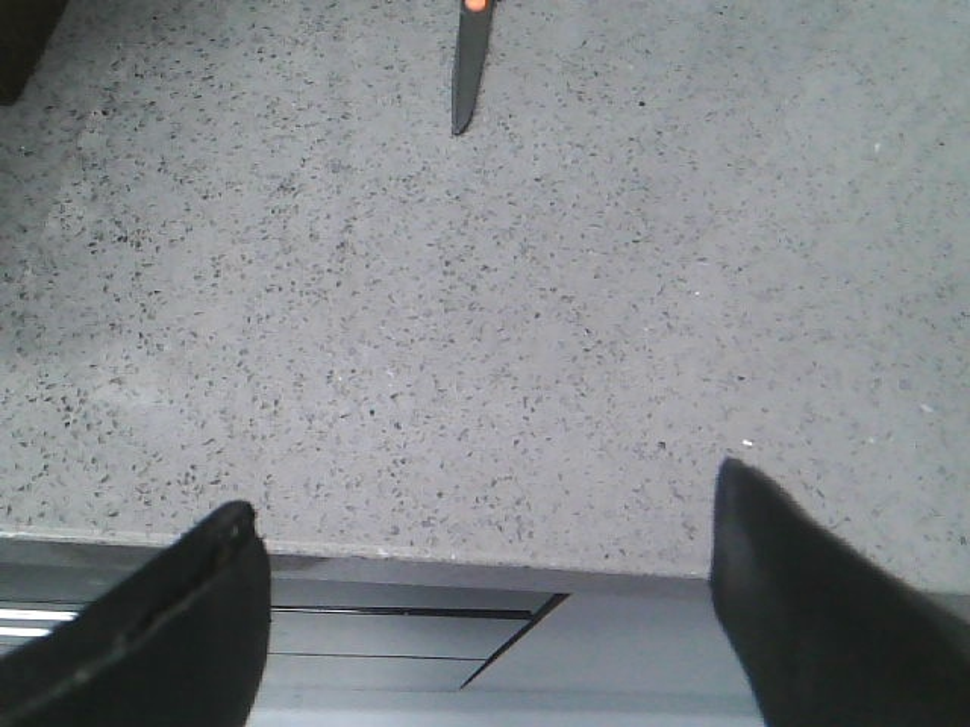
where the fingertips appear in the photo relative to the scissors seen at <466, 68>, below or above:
Below
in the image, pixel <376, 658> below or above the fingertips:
Below
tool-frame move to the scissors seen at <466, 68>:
Left 1.2 centimeters / up 6.9 centimeters / forward 27.2 centimeters
